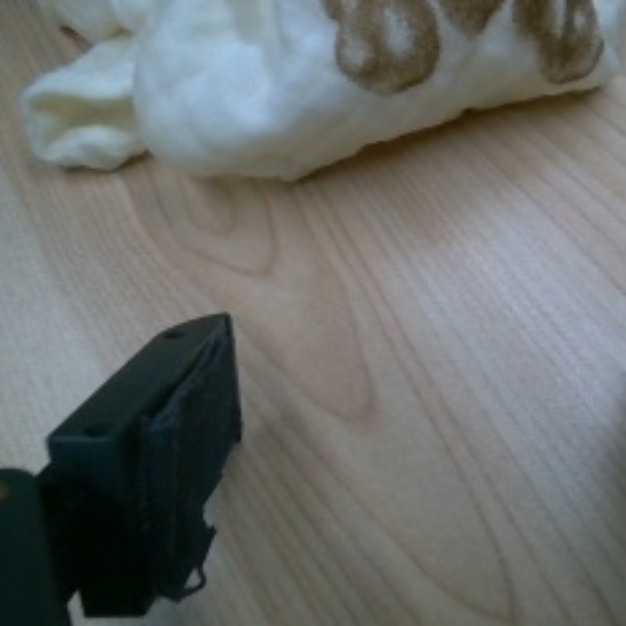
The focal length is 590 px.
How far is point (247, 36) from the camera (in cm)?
10.9
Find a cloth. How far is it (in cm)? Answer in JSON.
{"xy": [277, 74], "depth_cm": 10.8}
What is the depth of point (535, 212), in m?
0.12
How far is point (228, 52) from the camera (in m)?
0.11
